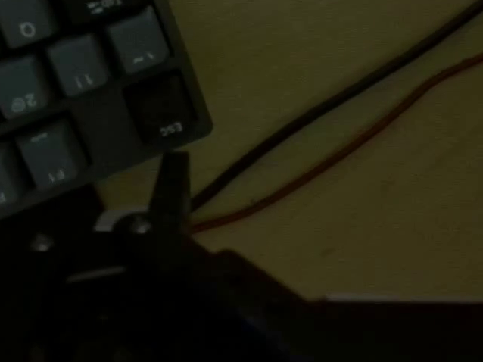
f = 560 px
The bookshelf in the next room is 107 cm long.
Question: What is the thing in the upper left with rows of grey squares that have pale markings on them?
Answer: It's the corner of a computer keyboard.

Question: Grasp planning: width of the dark escape key at pixel (161, 107) in cm? Leave out the unit.
Answer: 2.0

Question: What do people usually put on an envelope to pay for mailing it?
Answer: A postage stamp

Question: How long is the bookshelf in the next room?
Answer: The bookshelf is 107 cm long.

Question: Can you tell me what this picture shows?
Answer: It's a dim view of a wooden-looking surface with the corner of a keyboard, a black cable and a red cable, and dark gripper parts along the bottom.

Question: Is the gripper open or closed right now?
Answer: It's too dark to tell for sure whether the gripper is open or closed.

